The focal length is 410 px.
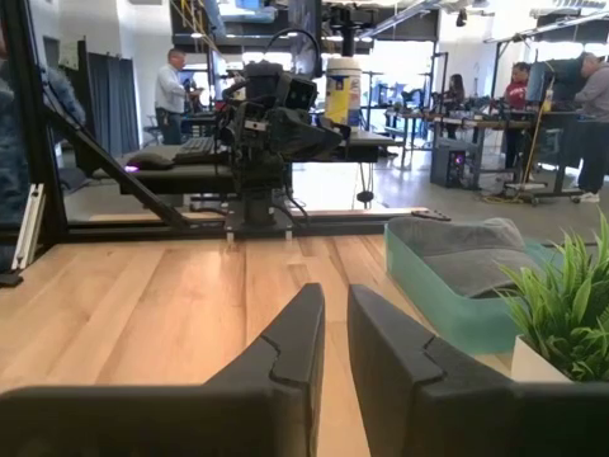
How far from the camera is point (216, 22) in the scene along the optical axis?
4.693 meters

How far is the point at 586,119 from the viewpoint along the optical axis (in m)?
4.449

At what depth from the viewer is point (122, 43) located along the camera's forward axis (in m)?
4.516

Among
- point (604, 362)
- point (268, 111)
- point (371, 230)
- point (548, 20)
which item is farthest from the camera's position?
point (548, 20)

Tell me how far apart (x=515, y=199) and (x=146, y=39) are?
4.448 metres

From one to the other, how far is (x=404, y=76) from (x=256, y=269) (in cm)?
501.1

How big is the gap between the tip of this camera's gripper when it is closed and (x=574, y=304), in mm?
247

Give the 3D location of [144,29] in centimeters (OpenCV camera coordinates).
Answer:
(-178.9, -221.1, 453.9)

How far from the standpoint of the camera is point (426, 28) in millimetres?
5024

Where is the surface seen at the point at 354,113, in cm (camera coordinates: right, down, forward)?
(14.7, -33.9, 122.0)

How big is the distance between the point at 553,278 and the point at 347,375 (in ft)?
0.650

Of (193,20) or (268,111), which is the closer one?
(268,111)

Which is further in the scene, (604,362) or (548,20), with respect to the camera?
(548,20)

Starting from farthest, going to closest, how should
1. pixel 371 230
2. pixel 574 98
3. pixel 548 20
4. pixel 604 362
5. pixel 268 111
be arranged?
pixel 548 20 > pixel 574 98 > pixel 371 230 > pixel 268 111 > pixel 604 362

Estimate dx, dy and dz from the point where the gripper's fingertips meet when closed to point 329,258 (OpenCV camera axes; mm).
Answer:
(31, 30, 566)

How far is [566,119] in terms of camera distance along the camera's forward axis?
14.726 feet

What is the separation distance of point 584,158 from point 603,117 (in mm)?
451

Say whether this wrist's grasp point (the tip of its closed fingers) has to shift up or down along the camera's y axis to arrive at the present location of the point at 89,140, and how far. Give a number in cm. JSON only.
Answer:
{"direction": "up", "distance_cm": 17.0}

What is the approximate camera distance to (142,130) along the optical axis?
15.332 ft

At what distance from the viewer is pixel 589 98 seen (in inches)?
169.79

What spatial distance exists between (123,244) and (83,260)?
82 mm

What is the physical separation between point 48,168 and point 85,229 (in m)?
0.130

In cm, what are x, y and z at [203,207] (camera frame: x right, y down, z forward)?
(-22.4, -4.6, 91.1)

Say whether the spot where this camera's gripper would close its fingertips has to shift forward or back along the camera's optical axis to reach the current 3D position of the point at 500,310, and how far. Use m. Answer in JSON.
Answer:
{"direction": "forward", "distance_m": 0.296}

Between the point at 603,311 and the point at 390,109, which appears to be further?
the point at 390,109

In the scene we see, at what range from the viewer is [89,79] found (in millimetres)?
3736

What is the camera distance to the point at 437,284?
17.70 inches
